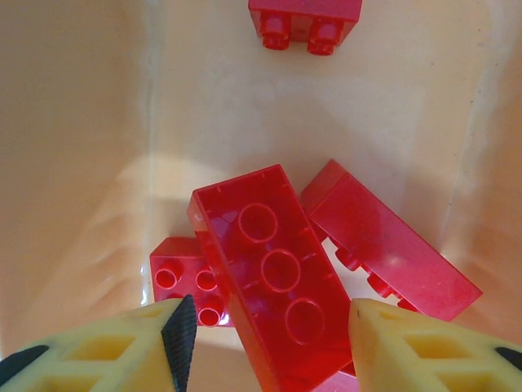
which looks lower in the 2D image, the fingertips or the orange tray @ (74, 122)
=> The fingertips.
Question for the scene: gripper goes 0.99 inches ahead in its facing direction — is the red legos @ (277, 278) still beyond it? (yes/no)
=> No.
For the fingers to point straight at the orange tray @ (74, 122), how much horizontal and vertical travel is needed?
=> Left: 2.4 inches / up: 2.0 inches.
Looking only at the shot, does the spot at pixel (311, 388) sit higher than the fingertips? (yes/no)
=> No.
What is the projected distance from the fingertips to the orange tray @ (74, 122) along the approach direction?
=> ~1.2 inches.
